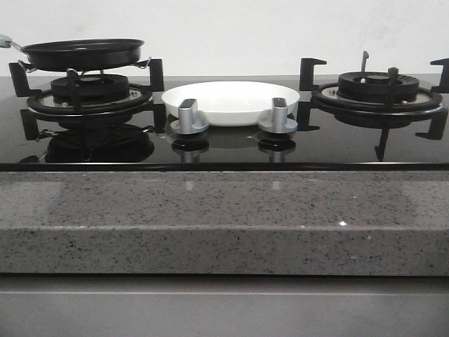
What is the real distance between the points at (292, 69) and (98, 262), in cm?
65.2
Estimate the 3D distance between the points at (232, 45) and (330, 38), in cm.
21.6
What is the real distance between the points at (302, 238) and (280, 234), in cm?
1.5
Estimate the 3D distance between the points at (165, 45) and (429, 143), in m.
0.67
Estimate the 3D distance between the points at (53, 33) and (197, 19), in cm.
32.1
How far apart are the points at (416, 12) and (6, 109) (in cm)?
95.7
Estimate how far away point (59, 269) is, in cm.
24.7
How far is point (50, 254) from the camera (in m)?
0.24
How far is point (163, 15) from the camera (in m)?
0.75
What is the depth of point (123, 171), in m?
0.31
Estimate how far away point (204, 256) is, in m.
0.24
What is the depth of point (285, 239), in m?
0.23
